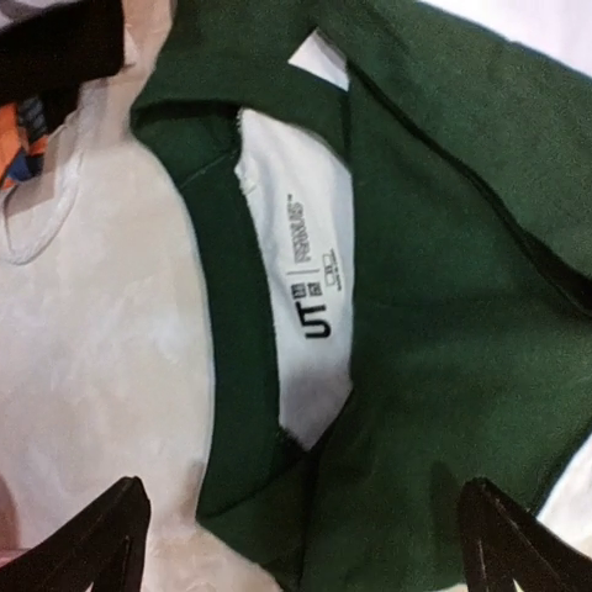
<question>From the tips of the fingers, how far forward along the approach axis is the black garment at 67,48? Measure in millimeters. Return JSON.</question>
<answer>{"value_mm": 87}</answer>
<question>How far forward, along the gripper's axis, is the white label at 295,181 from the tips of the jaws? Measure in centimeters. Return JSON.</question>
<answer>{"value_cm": 9.7}</answer>
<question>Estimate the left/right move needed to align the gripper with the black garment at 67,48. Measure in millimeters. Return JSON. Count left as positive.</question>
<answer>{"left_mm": 88}</answer>
